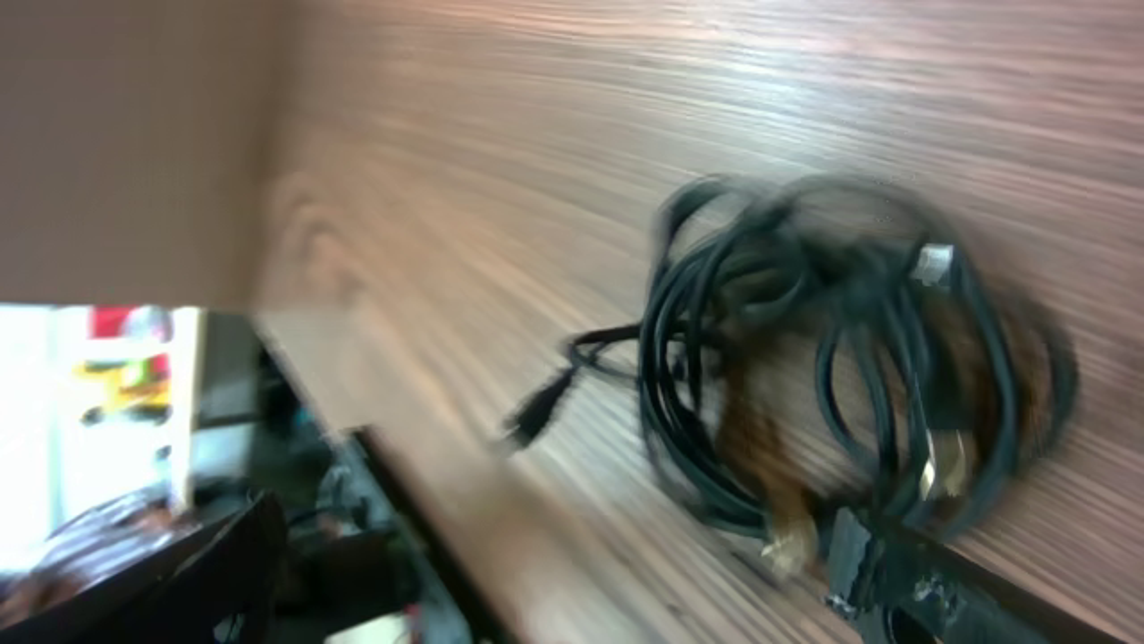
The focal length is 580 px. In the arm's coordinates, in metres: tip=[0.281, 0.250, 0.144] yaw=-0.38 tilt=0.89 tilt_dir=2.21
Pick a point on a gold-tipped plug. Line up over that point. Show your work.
Gold-tipped plug: at (948, 474)
Going straight down, the gripper lands at: (884, 419)
Error right in the image ~ 0.021 m
Error up in the image ~ -0.014 m
Image right, in the arm's axes = (cos(yaw), sin(yaw)) = (cos(-0.38), sin(-0.38)) = (0.929, -0.371)
Image up, in the arm's axes = (-sin(yaw), cos(yaw)) = (0.371, 0.929)
Move = error right * image right + error up * image up = 0.021 * (0.929, -0.371) + (-0.014) * (0.371, 0.929) = (0.014, -0.021) m
Goal = tip + move = (0.281, 0.250) + (0.014, -0.021) = (0.295, 0.229) m
Length of the move = sqrt(0.014**2 + (-0.021)**2) = 0.025 m
Lined up already (within 0.02 m)? 0.025 >= 0.02, so no
